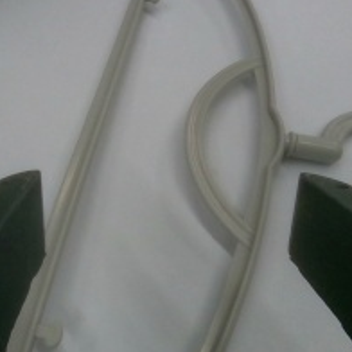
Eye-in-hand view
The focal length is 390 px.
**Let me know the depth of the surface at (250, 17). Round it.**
about 10 in

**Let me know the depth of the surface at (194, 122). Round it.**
about 8 in

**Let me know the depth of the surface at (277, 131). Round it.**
about 8 in

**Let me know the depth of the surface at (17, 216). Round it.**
about 3 in

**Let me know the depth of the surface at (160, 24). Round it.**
about 11 in

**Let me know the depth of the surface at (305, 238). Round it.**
about 4 in

